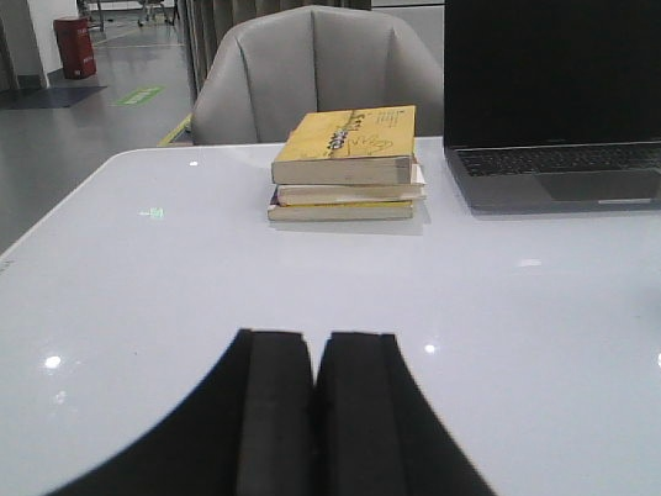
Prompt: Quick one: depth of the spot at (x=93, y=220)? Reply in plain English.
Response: Looking through the camera, the spot at (x=93, y=220) is about 67 cm away.

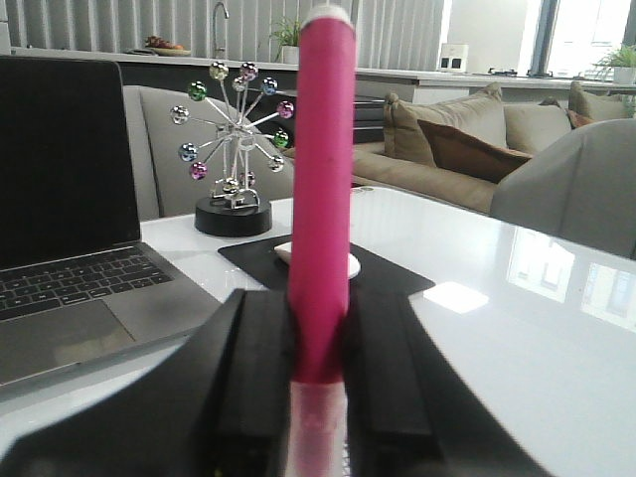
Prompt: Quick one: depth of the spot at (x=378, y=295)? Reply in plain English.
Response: Looking through the camera, the spot at (x=378, y=295) is about 11 cm away.

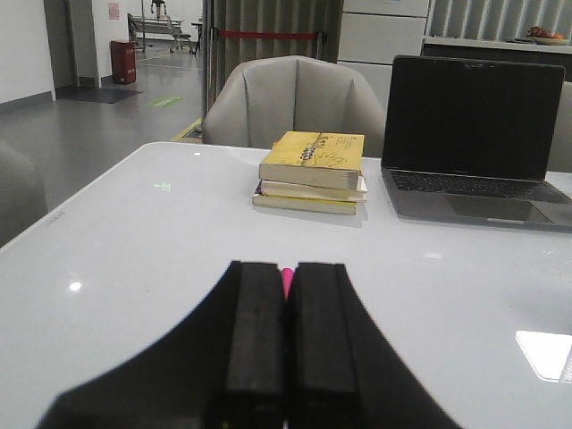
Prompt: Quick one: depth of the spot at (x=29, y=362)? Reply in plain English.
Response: Looking through the camera, the spot at (x=29, y=362) is about 34 cm away.

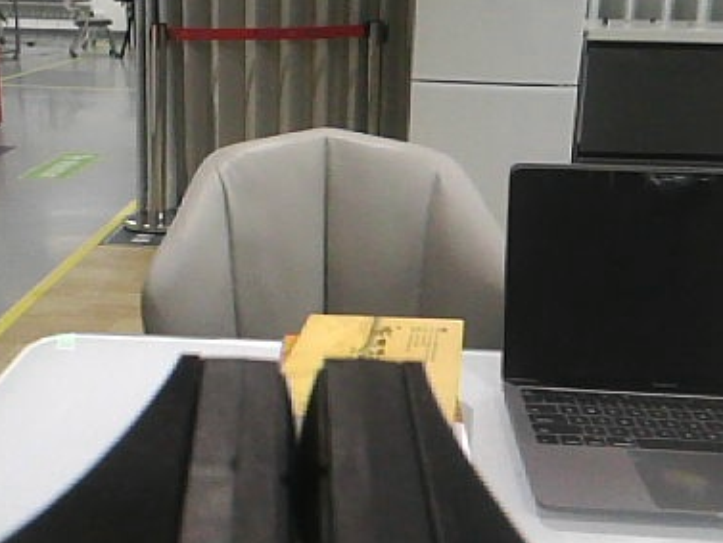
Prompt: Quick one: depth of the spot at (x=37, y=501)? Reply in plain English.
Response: Looking through the camera, the spot at (x=37, y=501) is about 69 cm away.

